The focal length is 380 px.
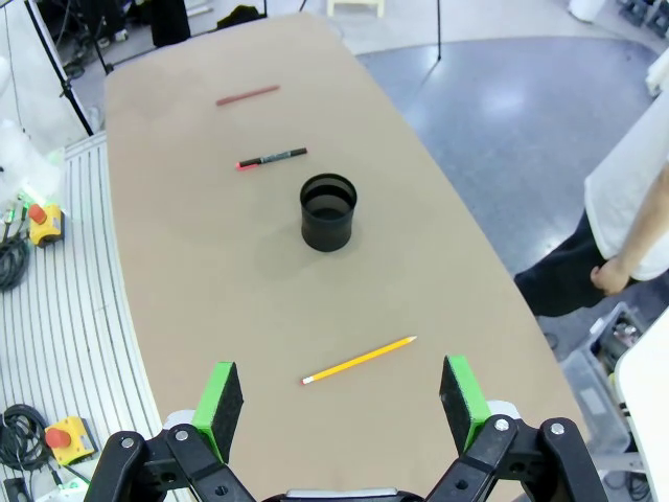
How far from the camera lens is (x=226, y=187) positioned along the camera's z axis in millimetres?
651

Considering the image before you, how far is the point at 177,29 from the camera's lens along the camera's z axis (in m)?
1.665

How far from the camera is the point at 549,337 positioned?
1.518 metres

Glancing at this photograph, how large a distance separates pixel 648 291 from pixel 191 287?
2.306m

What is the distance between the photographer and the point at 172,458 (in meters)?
0.087

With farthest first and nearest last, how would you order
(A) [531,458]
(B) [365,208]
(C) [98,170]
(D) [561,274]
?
1. (D) [561,274]
2. (C) [98,170]
3. (B) [365,208]
4. (A) [531,458]

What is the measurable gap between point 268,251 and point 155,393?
286 mm

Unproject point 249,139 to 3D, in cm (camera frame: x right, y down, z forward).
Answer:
(-16.6, -23.6, 70.0)

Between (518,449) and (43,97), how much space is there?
2.275m

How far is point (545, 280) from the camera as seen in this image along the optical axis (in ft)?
3.328

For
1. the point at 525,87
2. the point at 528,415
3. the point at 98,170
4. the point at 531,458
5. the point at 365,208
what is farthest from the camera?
the point at 525,87

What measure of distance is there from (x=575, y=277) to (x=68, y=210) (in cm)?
133.2

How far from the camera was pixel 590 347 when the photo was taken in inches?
52.20

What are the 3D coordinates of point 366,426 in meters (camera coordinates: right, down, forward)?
(0.044, 0.231, 0.497)

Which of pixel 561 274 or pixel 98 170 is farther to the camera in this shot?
pixel 561 274

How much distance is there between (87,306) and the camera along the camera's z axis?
0.680 m

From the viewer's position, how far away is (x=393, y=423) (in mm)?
500

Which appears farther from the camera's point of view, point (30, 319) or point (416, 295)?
point (30, 319)

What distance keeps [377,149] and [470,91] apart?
6.340ft

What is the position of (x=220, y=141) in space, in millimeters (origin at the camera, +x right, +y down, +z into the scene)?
(-224, -233, 695)

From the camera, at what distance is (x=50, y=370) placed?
2.026 ft

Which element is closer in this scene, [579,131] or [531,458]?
[531,458]

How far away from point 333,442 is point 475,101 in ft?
7.503
